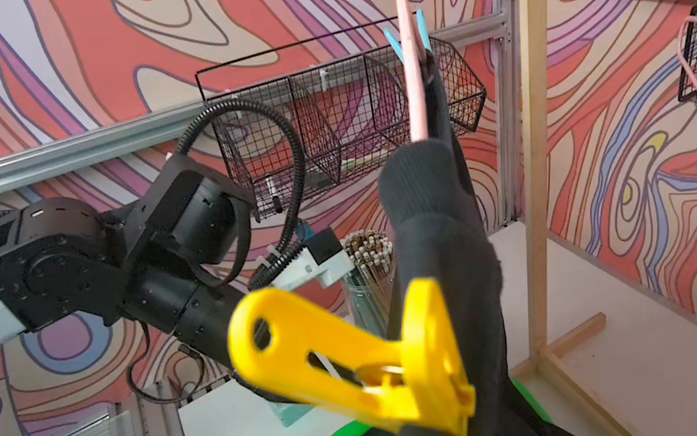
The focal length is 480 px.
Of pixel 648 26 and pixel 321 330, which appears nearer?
pixel 321 330

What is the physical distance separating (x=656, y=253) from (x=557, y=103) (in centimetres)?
30.4

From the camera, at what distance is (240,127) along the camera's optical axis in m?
0.707

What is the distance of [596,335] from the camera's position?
2.267 feet

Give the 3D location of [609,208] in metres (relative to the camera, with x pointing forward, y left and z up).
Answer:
(0.797, -0.470, 0.016)

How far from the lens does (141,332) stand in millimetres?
794

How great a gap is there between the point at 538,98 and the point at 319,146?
0.385 meters

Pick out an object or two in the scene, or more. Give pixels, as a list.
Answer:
- yellow clothespin (358, 361)

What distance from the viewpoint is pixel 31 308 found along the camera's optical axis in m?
0.370

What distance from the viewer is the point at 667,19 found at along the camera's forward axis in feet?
1.978

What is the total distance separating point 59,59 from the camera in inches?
24.67

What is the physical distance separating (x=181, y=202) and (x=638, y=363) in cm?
63.1

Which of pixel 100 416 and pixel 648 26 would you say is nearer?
pixel 648 26

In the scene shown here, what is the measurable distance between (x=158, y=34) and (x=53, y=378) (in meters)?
0.471

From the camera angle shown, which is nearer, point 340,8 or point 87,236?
point 87,236

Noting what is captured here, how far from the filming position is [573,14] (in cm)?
74.0

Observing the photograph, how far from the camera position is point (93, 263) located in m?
0.369

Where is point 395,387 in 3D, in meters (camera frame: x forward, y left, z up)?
(0.086, -0.009, -0.028)
